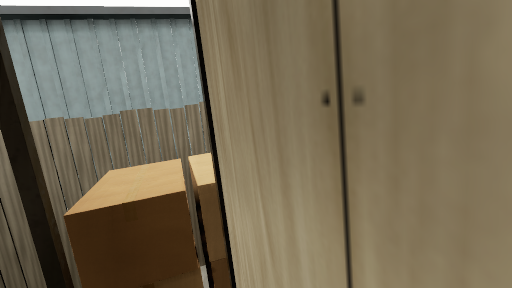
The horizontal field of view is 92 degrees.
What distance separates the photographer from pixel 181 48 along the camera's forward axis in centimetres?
570.4

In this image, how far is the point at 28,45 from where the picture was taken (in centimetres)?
479.8

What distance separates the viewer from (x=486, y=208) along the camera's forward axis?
0.15 m

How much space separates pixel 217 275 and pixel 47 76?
5.72 m

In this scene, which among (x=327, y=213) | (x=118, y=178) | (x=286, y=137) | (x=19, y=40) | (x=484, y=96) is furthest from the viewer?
(x=19, y=40)

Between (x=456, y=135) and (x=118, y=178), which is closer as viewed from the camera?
(x=456, y=135)

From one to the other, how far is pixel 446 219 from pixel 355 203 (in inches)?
3.78

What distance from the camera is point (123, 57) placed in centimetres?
534.8

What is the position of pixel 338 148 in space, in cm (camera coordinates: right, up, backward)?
(9.3, -0.5, -28.0)

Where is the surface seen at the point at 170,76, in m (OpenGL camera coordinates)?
(-1.962, 1.549, -5.705)

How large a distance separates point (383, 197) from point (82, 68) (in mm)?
6349

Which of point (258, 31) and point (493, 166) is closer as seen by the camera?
point (493, 166)

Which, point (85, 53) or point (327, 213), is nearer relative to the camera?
point (327, 213)

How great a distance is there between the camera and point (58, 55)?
4.97m

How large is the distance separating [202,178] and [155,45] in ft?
16.74

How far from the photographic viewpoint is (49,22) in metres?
4.86

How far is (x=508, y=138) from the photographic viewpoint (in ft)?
0.45

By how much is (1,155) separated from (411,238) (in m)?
2.99

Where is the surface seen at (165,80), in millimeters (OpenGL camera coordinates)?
(-2055, 1442, -5644)

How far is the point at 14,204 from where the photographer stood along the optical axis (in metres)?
2.19

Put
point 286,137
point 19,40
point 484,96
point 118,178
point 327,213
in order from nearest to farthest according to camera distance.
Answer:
1. point 484,96
2. point 327,213
3. point 286,137
4. point 118,178
5. point 19,40

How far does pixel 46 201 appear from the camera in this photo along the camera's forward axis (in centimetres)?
93.8

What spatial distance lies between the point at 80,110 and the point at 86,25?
1732mm
